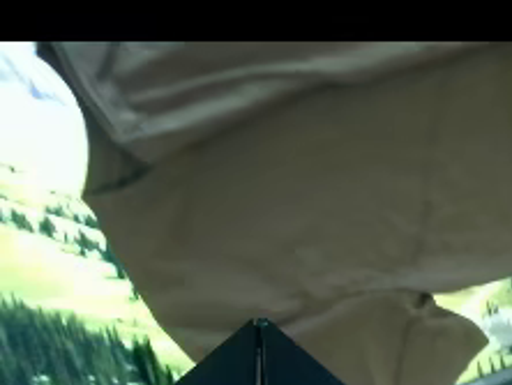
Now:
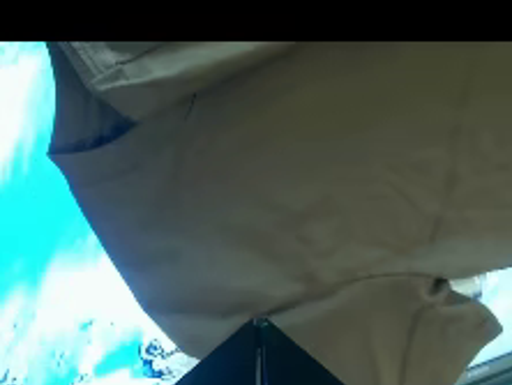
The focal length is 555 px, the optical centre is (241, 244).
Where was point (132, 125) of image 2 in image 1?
[148, 169]
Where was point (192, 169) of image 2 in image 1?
[199, 204]
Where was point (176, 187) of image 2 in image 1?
[186, 220]
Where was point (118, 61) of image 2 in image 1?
[137, 118]
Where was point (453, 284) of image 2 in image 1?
[437, 300]
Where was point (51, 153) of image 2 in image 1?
[85, 195]
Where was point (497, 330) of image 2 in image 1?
[483, 342]
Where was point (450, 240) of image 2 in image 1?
[432, 260]
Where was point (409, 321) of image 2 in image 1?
[399, 333]
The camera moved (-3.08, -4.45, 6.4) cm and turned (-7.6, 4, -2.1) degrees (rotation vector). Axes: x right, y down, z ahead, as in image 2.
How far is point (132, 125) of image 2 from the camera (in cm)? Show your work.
Same point in image 1: (148, 169)
Lens distortion: small
Without the rotation = (148, 169) rotated by (7.6, -4, 2.1) degrees = (109, 86)
Disparity in y = 86 - 125 = -39 px
Pixels from centre = 86 - 244 = -158 px
Depth = (focal length * move down - pixels from centre * move ahead) / disparity = (555 * (-4.45) - (-158) * 6.4) / (-39) = (-2469.75 - (-1011.2)) / (-39) = -1458.55 / (-39) = 37.4 cm
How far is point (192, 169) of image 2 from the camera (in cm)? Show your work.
Same point in image 1: (199, 204)
Lens distortion: small
Without the rotation = (199, 204) rotated by (7.6, -4, 2.1) degrees = (161, 126)
Disparity in y = 126 - 169 = -43 px
Pixels from centre = 126 - 244 = -118 px
Depth = (focal length * move down - pixels from centre * move ahead) / disparity = (555 * (-4.45) - (-118) * 6.4) / (-43) = (-2469.75 - (-755.2)) / (-43) = -1714.55 / (-43) = 39.9 cm
